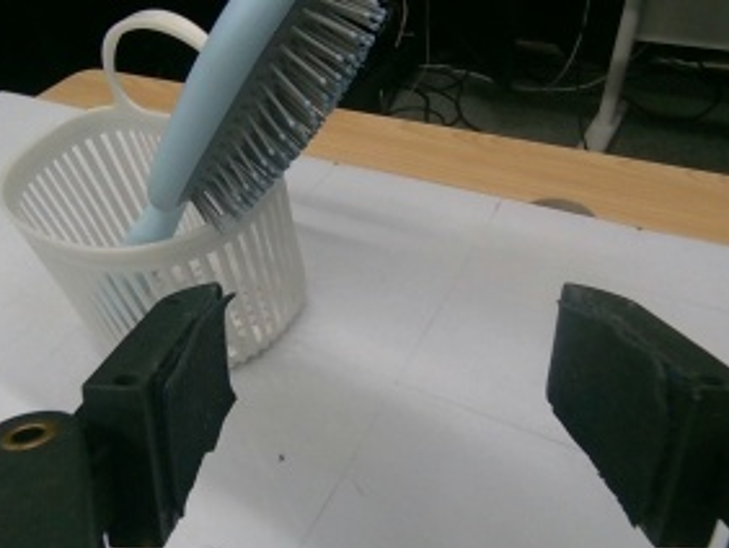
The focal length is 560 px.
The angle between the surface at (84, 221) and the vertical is 13 deg.
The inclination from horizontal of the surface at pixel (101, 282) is 86 deg.
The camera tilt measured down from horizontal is 44 deg.
